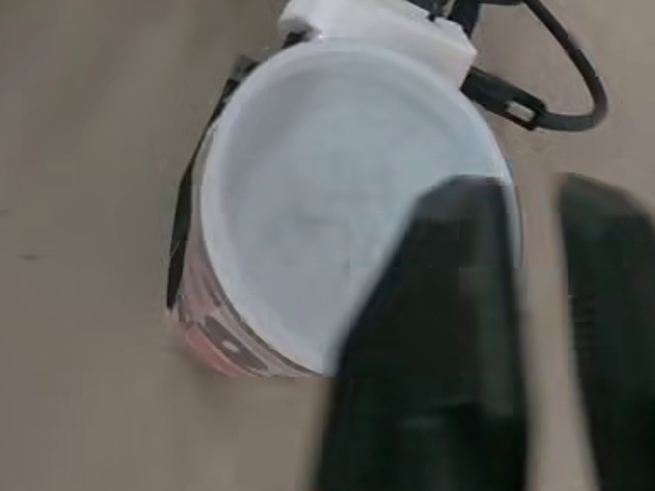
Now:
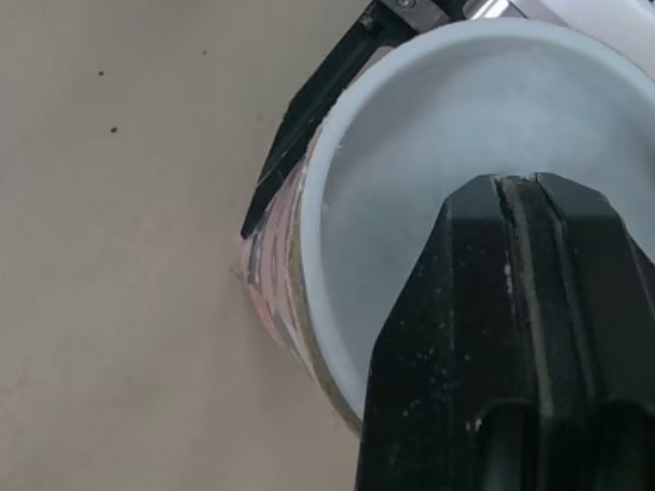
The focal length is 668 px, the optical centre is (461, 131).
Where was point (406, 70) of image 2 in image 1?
[245, 103]
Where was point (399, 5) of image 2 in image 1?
[247, 76]
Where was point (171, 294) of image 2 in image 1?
[115, 382]
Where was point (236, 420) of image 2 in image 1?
[204, 477]
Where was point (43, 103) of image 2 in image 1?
out of view
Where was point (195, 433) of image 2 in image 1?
out of view
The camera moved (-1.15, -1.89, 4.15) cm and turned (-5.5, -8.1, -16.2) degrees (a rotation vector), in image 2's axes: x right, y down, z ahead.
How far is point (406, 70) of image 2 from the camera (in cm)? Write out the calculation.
Match in image 1: (245, 103)
Lens distortion: small
With the camera's turn undone = (245, 103) rotated by (5.5, 8.1, 16.2) degrees = (367, -4)
Parallax in y = -4 − 70 = -74 px
Pixels from centre = -4 − 131 = -135 px
Depth = (focal length × move down − pixels from centre × move ahead) ÷ parallax = (668 × (-1.89) − (-135) × 4.15) ÷ (-74) = (-1262.52 − (-560.25)) ÷ (-74) = -702.27 ÷ (-74) = 9.5 cm
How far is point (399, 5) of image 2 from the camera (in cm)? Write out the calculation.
Match in image 1: (247, 76)
Lens distortion: small
With the camera's turn undone = (247, 76) rotated by (5.5, 8.1, 16.2) degrees = (376, -30)
Parallax in y = -30 − 5 = -35 px
Pixels from centre = -30 − 131 = -161 px
Depth = (focal length × move down − pixels from centre × move ahead) ÷ parallax = (668 × (-1.89) − (-161) × 4.15) ÷ (-35) = (-1262.52 − (-668.15)) ÷ (-35) = -594.37 ÷ (-35) = 17.0 cm
